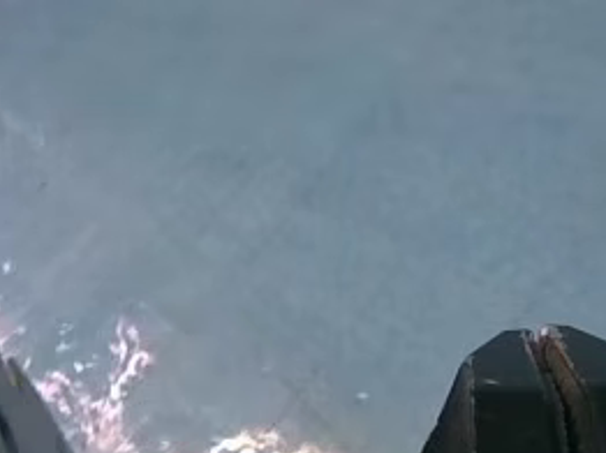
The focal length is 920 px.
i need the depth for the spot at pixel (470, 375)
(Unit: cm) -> 8.0 cm.
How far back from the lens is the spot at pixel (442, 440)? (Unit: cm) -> 7.5 cm.
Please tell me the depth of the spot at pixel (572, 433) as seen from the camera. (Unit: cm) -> 7.2 cm.
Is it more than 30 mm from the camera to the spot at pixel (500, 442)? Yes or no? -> Yes.
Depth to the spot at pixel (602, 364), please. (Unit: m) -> 0.078 m.
